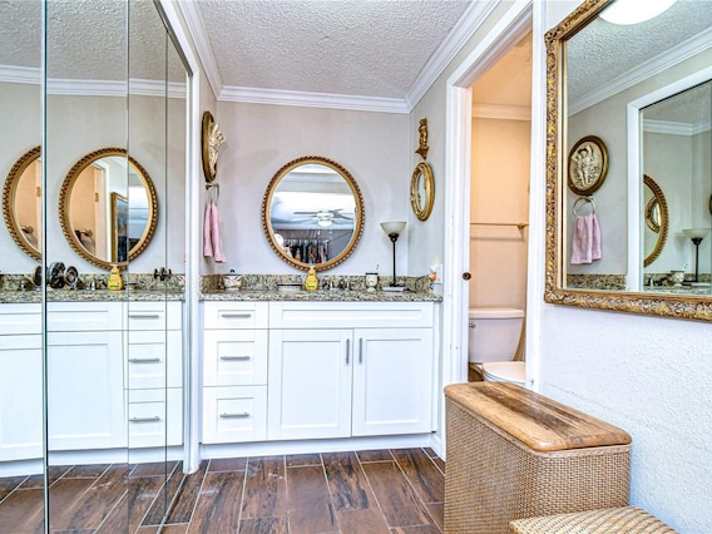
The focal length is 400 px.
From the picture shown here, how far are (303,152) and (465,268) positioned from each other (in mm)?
1546

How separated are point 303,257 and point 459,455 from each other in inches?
77.2

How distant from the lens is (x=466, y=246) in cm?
230

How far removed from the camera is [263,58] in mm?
2488

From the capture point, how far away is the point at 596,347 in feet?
4.11

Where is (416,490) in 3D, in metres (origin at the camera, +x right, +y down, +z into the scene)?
(0.30, 1.12, 2.03)

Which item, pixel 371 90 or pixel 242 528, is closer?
pixel 242 528

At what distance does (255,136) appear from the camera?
9.83 ft

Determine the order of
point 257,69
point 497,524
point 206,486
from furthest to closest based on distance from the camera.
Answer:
point 257,69 > point 206,486 > point 497,524

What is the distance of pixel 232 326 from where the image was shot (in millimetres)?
2332

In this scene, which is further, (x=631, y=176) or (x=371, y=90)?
(x=371, y=90)

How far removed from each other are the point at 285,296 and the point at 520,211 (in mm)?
2029

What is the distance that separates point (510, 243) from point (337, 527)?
2.39 meters

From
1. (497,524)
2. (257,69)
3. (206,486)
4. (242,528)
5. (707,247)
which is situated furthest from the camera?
(257,69)

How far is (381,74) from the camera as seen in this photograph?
270cm

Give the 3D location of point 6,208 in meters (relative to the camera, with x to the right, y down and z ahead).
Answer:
(-0.65, -0.11, 0.75)

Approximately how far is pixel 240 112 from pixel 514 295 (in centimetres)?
253

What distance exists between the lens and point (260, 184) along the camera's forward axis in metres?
3.02

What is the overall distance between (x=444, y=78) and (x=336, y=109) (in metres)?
0.94

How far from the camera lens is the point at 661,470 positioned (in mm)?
1024

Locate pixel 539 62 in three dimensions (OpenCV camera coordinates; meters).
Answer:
(0.68, -0.76, 1.50)

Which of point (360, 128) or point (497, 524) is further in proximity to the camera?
point (360, 128)

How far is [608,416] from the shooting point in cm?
119
